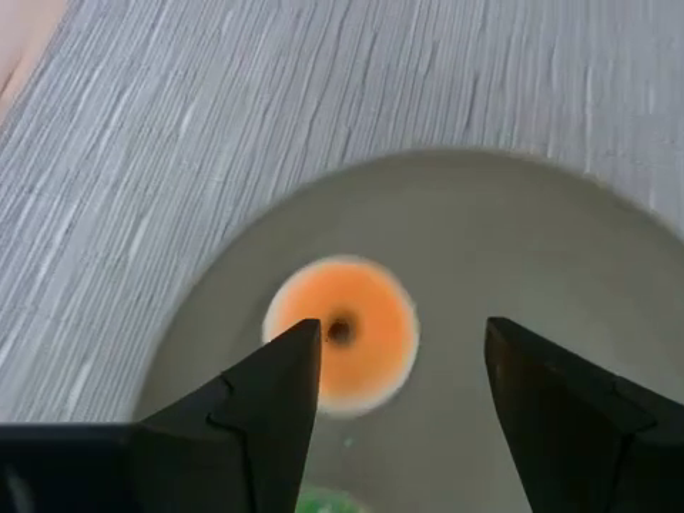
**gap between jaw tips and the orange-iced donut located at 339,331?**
4.2 cm.

